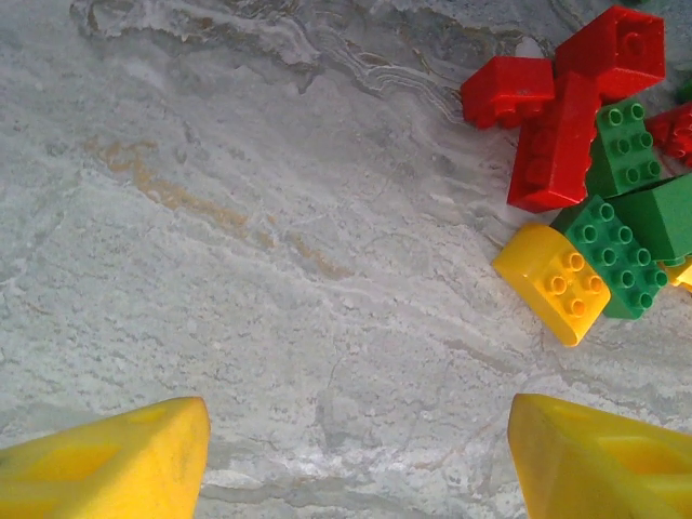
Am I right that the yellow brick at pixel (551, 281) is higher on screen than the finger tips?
Yes.
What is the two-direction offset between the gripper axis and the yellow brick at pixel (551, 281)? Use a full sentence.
In the end effector's frame, pointing the fingers straight at the yellow brick at pixel (551, 281) calls for a shift of 94 mm to the right and 25 mm down.
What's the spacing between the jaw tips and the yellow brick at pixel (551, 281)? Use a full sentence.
Measured at the fingertips, my distance to the yellow brick at pixel (551, 281) is 148 mm.
